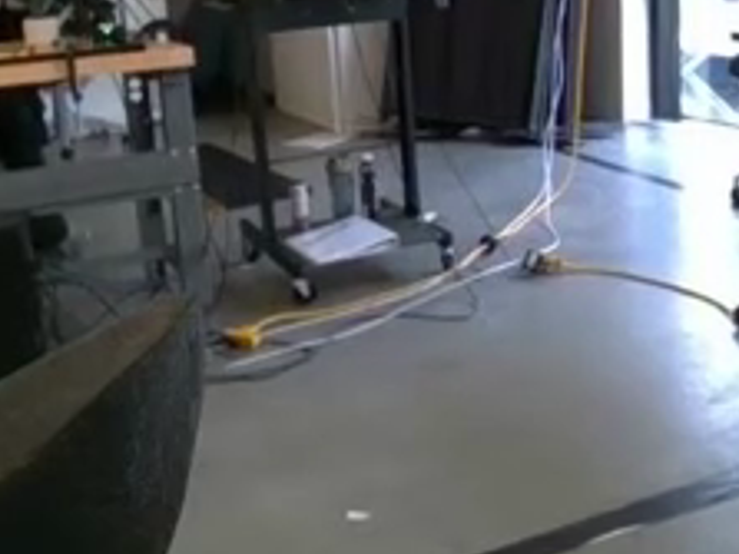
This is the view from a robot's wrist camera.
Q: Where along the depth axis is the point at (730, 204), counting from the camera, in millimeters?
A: 3525 mm.
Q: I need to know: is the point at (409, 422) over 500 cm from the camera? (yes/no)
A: No.
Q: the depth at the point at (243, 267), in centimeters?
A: 335.0 cm.
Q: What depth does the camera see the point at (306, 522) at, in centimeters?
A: 201.9 cm.
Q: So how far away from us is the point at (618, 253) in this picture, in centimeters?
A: 316.2 cm.
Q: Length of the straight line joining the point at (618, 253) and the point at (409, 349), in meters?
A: 0.833 m.
